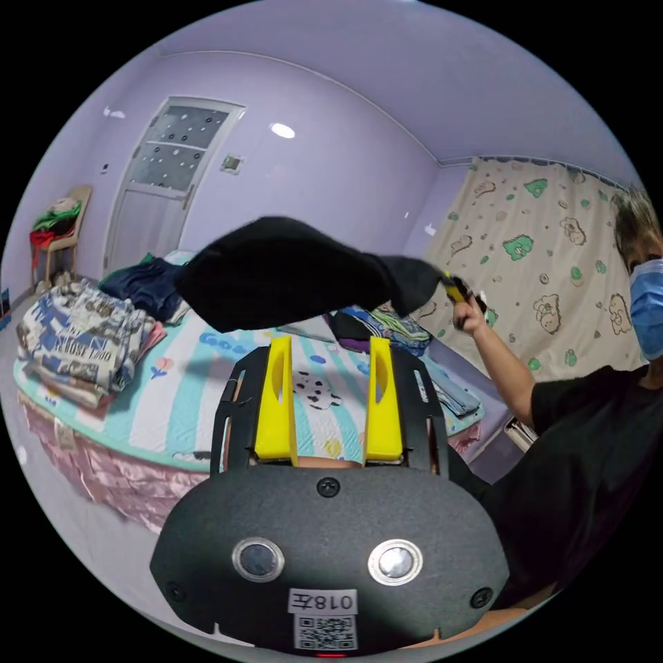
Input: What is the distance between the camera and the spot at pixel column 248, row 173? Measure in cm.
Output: 128.6
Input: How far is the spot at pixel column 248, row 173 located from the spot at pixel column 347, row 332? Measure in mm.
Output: 1681
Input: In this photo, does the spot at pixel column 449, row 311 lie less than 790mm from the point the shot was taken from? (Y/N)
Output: N.
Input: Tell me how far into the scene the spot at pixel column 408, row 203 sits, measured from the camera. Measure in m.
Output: 1.921
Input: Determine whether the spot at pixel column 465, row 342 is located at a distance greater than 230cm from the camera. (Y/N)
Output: N.
